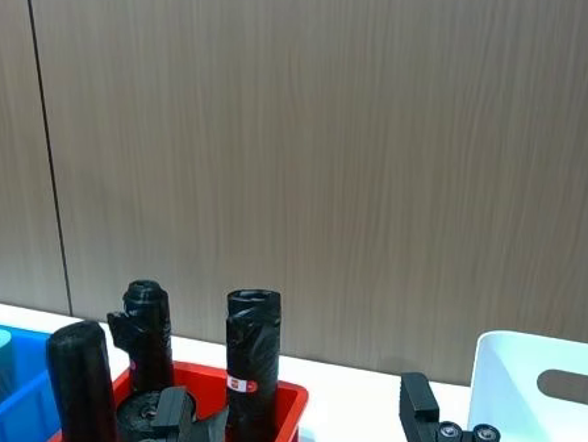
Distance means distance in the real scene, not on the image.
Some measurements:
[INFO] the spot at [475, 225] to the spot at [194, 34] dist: 37.0 cm
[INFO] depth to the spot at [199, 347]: 67.2 cm
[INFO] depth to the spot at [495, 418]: 49.5 cm
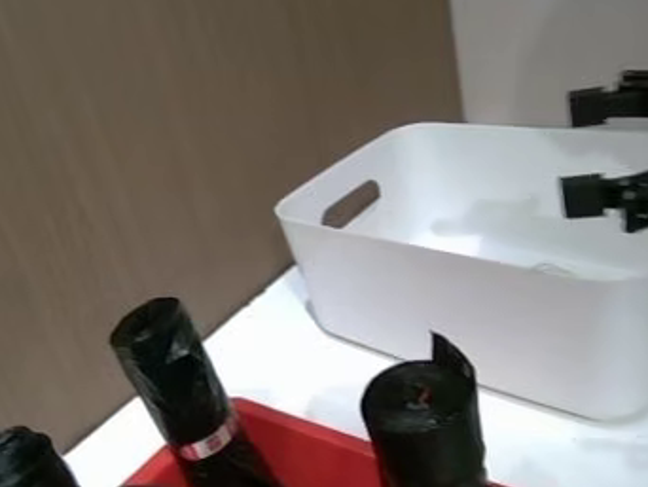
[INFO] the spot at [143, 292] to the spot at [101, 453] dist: 13.3 cm
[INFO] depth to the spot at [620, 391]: 47.2 cm
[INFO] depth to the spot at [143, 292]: 61.1 cm
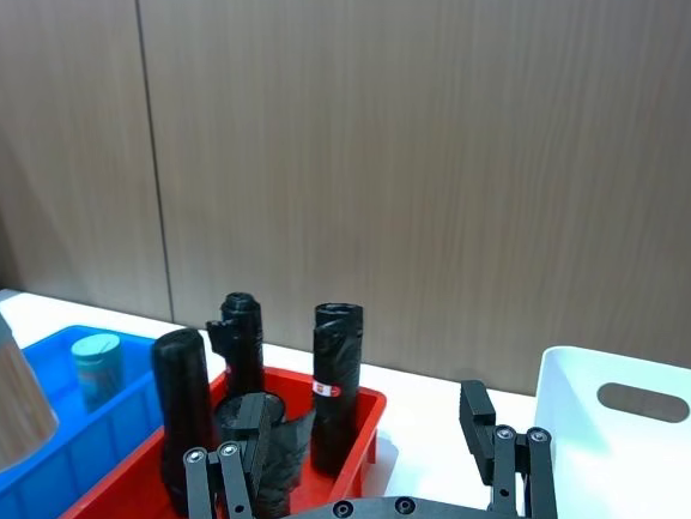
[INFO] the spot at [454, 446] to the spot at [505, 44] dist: 42.9 cm
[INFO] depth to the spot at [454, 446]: 50.7 cm
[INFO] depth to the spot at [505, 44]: 48.2 cm
